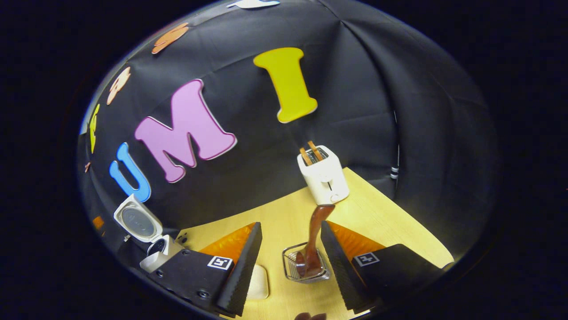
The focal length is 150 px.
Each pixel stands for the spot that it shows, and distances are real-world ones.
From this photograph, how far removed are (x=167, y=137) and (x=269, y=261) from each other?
1.856 ft

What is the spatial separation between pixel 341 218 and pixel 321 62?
595 millimetres

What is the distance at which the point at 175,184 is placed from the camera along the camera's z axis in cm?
45.7

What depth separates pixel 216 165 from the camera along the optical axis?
481 millimetres

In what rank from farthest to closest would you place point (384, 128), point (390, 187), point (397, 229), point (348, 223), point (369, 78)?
point (390, 187) → point (384, 128) → point (369, 78) → point (348, 223) → point (397, 229)

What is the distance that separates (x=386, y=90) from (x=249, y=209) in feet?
2.889

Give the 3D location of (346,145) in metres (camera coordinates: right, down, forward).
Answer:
(0.259, -0.089, 0.562)

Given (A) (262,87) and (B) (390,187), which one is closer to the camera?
(A) (262,87)

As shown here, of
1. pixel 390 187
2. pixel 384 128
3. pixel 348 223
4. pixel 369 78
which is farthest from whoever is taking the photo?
pixel 390 187

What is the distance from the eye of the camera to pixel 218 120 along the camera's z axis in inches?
15.66

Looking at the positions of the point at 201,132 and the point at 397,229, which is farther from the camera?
the point at 201,132

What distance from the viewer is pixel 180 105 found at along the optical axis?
327 mm

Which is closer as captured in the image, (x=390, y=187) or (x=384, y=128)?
(x=384, y=128)

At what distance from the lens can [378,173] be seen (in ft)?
1.954

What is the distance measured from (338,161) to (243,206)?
0.490 m

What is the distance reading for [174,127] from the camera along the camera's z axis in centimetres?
35.3

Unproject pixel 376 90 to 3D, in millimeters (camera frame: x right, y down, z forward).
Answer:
(366, -338, 416)

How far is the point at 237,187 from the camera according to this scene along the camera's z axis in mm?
567

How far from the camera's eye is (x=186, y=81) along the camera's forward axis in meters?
0.299

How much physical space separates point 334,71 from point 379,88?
8.06 inches

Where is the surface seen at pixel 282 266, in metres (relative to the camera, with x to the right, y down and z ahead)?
(-0.008, 0.320, 0.294)

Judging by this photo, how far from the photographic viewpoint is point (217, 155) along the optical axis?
1.480 feet

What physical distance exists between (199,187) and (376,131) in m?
0.786
